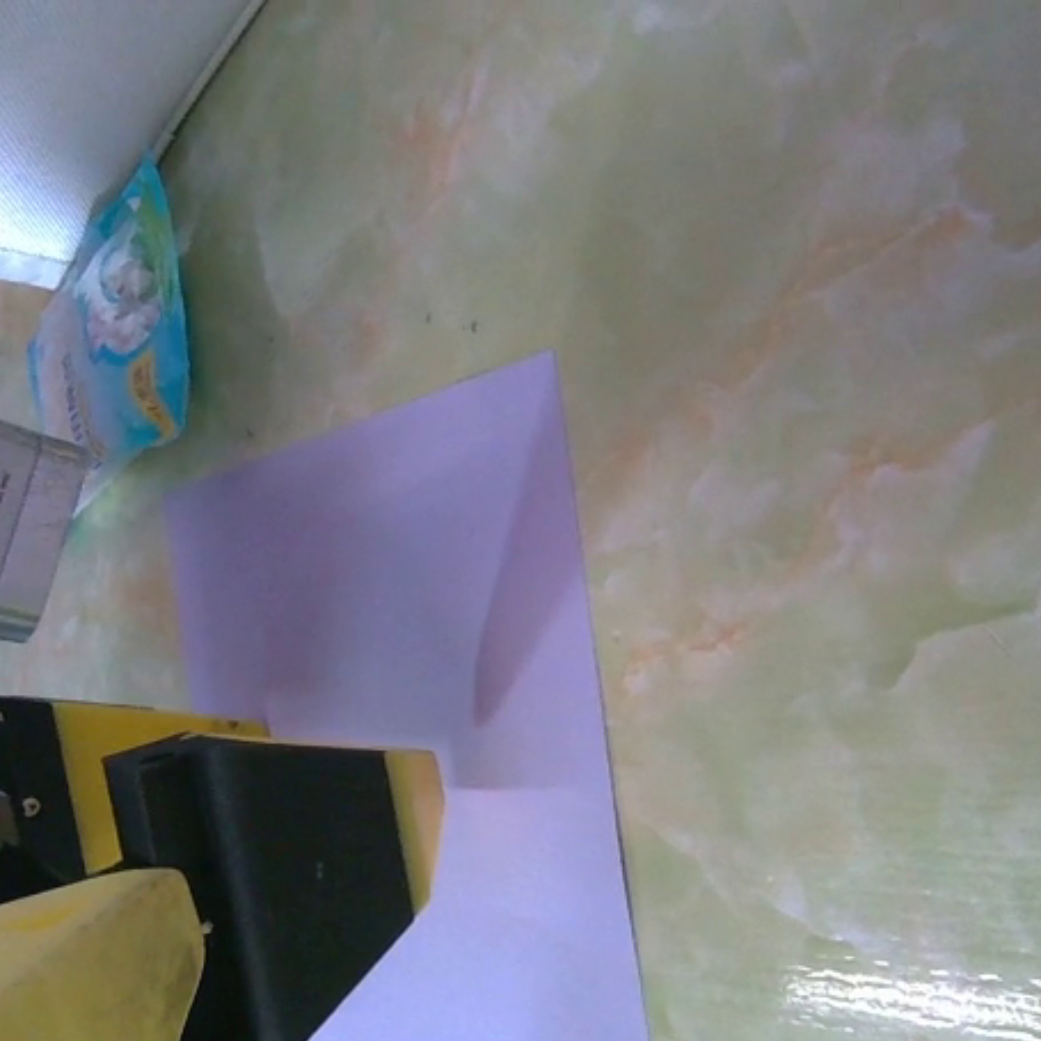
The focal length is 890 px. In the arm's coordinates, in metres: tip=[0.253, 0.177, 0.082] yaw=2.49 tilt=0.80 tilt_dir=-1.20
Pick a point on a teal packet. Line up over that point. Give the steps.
Teal packet: at (106, 353)
Going straight down, the gripper lands at: (919, 750)
Offset right in the image ≈ -0.258 m
Offset up in the image ≈ 0.095 m
Image right, in the arm's axes = (cos(yaw), sin(yaw)) = (cos(2.49), sin(2.49)) = (-0.795, 0.606)
Image up, in the arm's axes = (-sin(yaw), cos(yaw)) = (-0.606, -0.795)
Move = offset right × image right + offset up × image up = -0.258 × (-0.795, 0.606) + 0.095 × (-0.606, -0.795) = (0.148, -0.232) m
Target = tip + move = (0.253, 0.177) + (0.148, -0.232) = (0.401, -0.055) m
Length of the move = √(0.148² + (-0.232)²) = 0.275 m
Lined up to begin with (within 0.02 m)? 0.275 ≥ 0.02, so no
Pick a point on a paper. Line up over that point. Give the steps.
Paper: at (380, 584)
Going straight down, the gripper lands at: (919, 750)
Offset right in the image ≈ -0.145 m
Offset up in the image ≈ 0.022 m
Image right, in the arm's axes = (cos(yaw), sin(yaw)) = (cos(2.49), sin(2.49)) = (-0.795, 0.606)
Image up, in the arm's axes = (-sin(yaw), cos(yaw)) = (-0.606, -0.795)
Move = offset right × image right + offset up × image up = -0.145 × (-0.795, 0.606) + 0.022 × (-0.606, -0.795) = (0.102, -0.105) m
Target = tip + move = (0.253, 0.177) + (0.102, -0.105) = (0.355, 0.072) m
Length of the move = √(0.102² + (-0.105)²) = 0.146 m
Lined up to begin with (within 0.02 m)? 0.146 ≥ 0.02, so no
